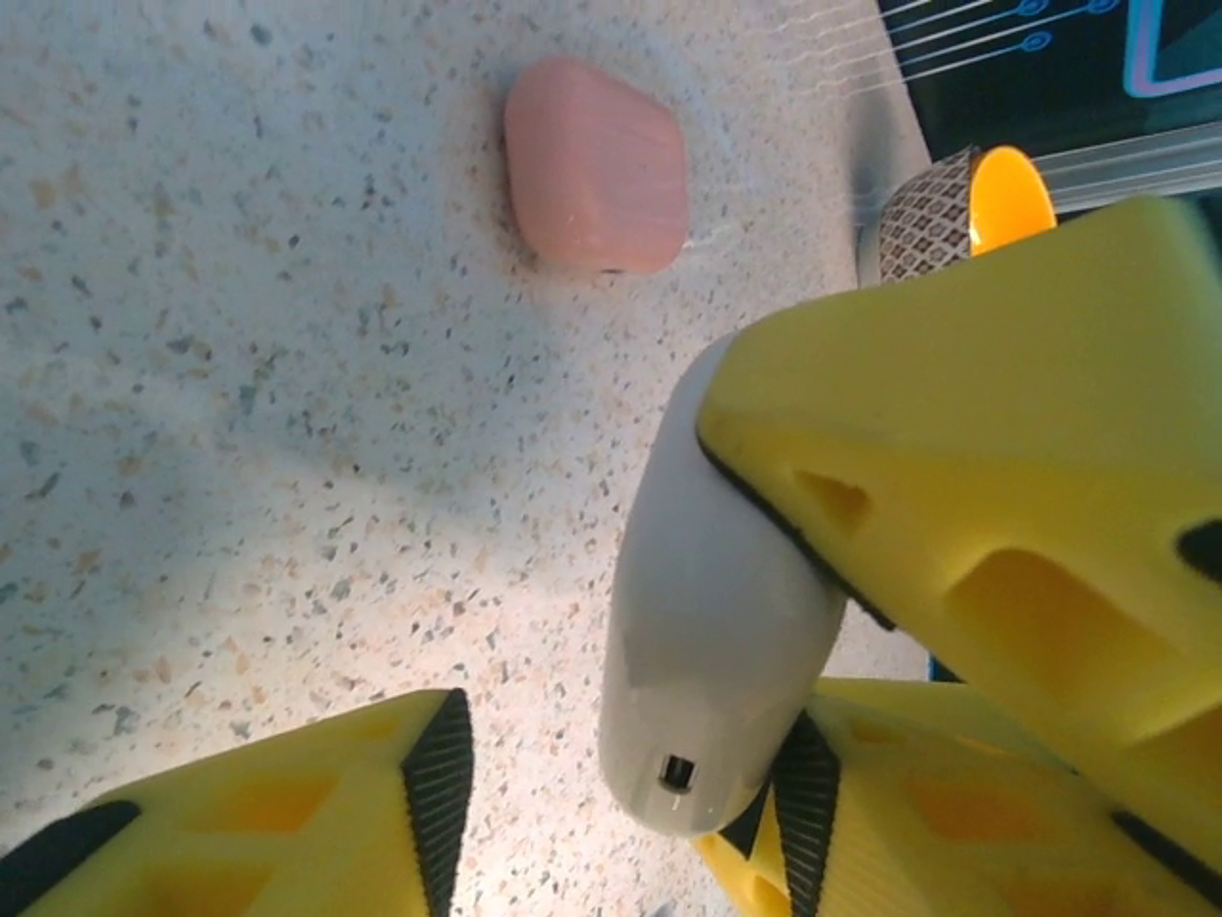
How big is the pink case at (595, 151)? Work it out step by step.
Real size ~ 4.4 cm
Edges: (589, 65), (604, 270)
Apparent size = sqrt((604 - 589)**2 + (270 - 65)**2) = 206 px
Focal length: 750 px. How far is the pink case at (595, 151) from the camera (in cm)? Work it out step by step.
Distance from the camera = focal length * real size / apparent size = 750 * 4.4 / 206 = 16.0 cm
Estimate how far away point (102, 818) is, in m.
0.061
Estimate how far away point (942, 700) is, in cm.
8.4
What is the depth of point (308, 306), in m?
0.122
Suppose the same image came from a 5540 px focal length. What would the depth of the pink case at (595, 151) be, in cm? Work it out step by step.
Distance from the camera = focal length * real size / apparent size = 5540 * 4.4 / 206 = 118.3 cm
